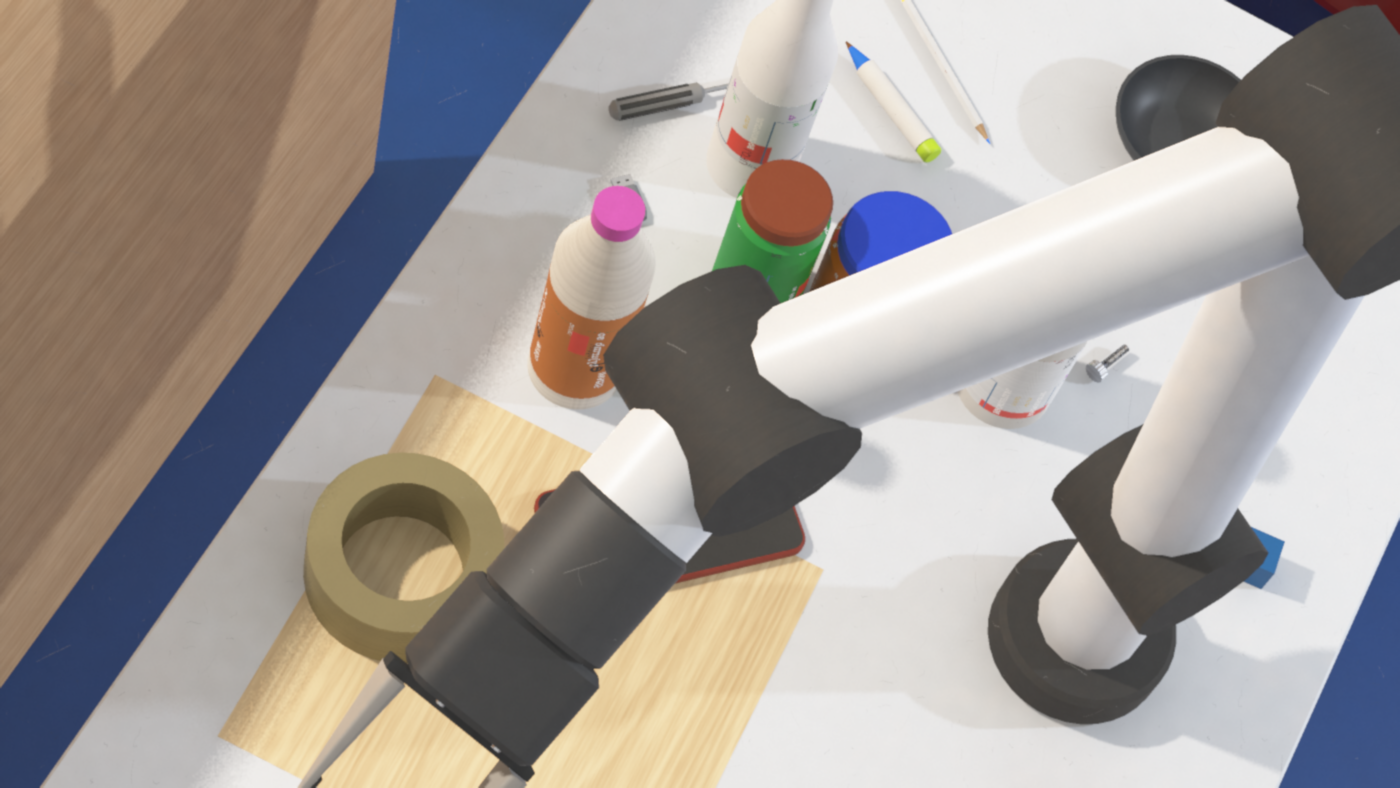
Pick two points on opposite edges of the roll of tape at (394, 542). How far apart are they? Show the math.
True size ≈ 12.3 cm
Edges: (322, 624), (460, 469)
Size in the image = √((460 − 322)² + (624 − 469)²) = 208 px
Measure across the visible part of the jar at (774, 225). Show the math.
True size ≈ 5.9 cm
Edges: (733, 209), (822, 245)
Size in the image = √((822 − 733)² + (245 − 209)²) = 96 px
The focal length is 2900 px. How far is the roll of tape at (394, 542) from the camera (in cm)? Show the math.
Distance = focal length × true size / size in the image = 2900 × 12.3 / 208 = 171.5 cm
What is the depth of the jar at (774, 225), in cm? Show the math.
Distance = focal length × true size / size in the image = 2900 × 5.9 / 96 = 178.2 cm
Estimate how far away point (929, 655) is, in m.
1.781
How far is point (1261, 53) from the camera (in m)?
2.039
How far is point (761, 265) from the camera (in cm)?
178.6
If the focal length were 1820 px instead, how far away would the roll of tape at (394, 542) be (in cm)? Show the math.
Distance = focal length × true size / size in the image = 1820 × 12.3 / 208 = 107.6 cm
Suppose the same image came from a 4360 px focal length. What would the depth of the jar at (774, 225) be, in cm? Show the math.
Distance = focal length × true size / size in the image = 4360 × 5.9 / 96 = 268.0 cm
